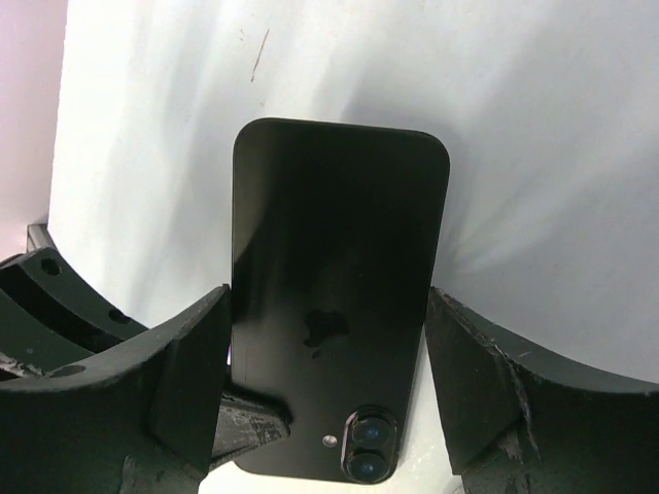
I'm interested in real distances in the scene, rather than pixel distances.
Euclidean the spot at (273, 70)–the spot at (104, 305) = 0.130 metres
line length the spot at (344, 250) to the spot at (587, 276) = 0.076 metres
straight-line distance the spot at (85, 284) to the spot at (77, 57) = 0.269 metres
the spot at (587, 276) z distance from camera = 0.118 metres
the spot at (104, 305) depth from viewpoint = 0.169 metres
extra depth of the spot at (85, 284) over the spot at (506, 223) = 0.039 metres
